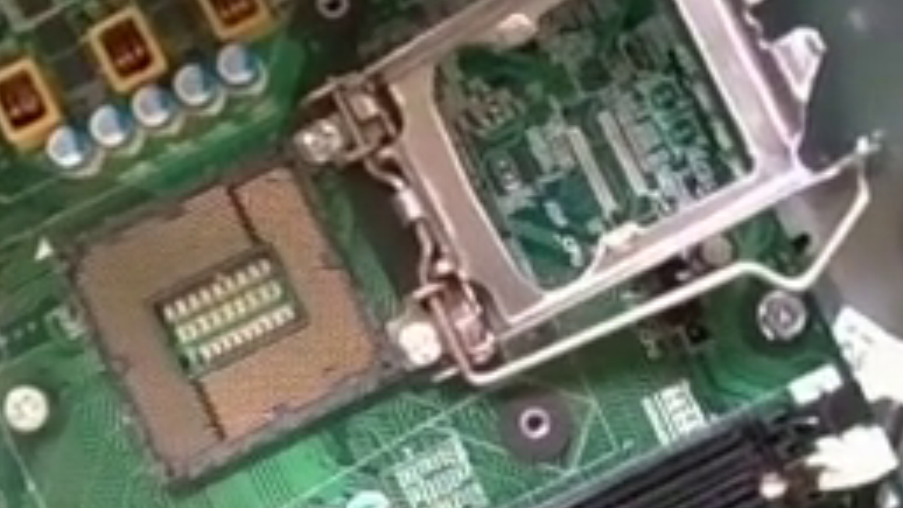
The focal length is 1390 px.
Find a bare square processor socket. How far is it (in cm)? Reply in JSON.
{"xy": [236, 317], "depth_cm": 22.2}
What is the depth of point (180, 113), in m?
0.22
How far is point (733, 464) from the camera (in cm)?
21.7
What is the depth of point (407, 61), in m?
0.21
